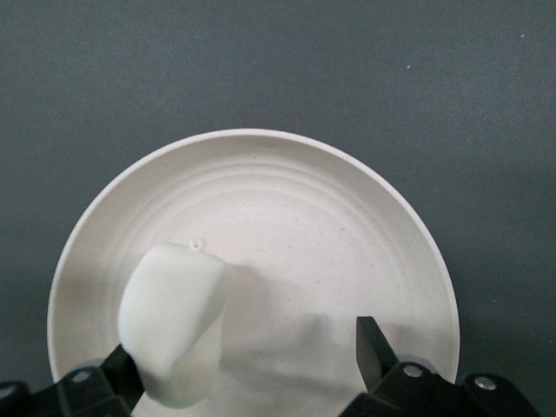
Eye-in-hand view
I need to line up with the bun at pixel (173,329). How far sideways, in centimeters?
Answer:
2.9 to the left
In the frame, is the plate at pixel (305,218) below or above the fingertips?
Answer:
above
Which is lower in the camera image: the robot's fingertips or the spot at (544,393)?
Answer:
the spot at (544,393)
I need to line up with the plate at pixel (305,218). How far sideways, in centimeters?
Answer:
2.3 to the right
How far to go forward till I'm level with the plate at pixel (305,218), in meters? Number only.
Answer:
0.018
